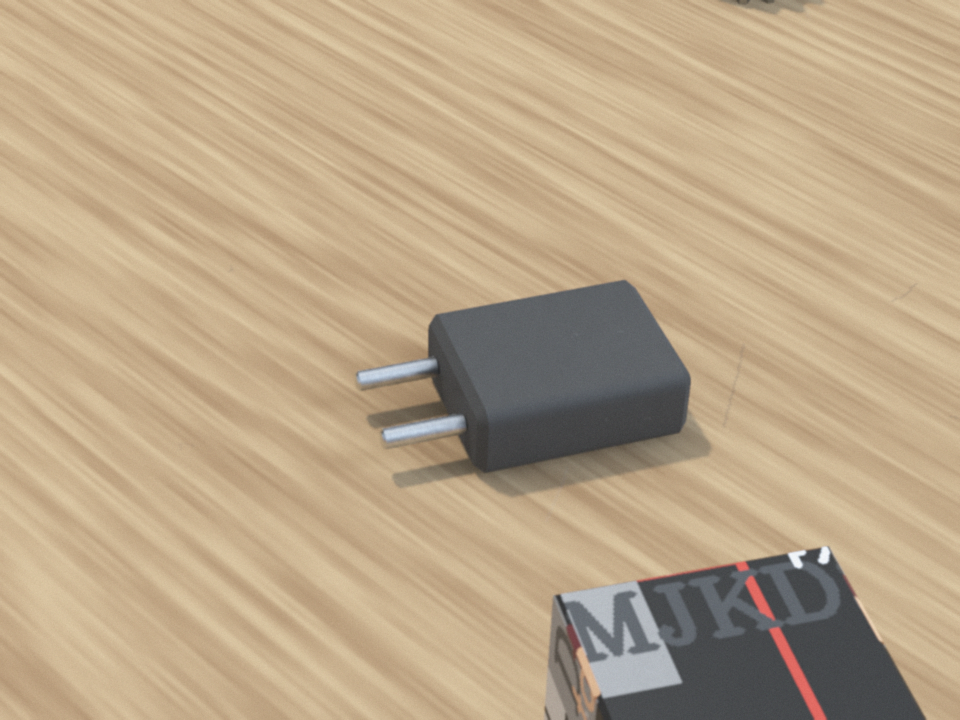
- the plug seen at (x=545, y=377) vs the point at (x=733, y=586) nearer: The point at (x=733, y=586).
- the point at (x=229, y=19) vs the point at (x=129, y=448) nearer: The point at (x=129, y=448).
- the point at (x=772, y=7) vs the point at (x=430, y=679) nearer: The point at (x=430, y=679).
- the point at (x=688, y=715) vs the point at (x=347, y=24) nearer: The point at (x=688, y=715).
